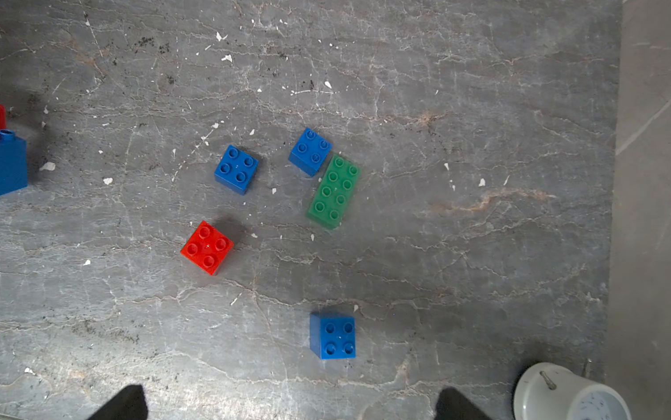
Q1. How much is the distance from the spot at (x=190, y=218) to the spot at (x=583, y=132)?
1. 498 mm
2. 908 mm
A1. 1. 498 mm

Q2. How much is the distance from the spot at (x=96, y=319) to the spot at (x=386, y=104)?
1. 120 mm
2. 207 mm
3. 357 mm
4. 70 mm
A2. 3. 357 mm

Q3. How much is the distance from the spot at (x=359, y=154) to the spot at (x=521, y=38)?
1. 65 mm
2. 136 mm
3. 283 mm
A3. 3. 283 mm

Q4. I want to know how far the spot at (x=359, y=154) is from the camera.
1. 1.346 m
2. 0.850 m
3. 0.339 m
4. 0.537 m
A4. 3. 0.339 m

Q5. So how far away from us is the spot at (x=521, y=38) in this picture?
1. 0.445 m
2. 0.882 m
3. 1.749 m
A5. 1. 0.445 m

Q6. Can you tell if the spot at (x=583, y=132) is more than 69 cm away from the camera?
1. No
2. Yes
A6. 1. No

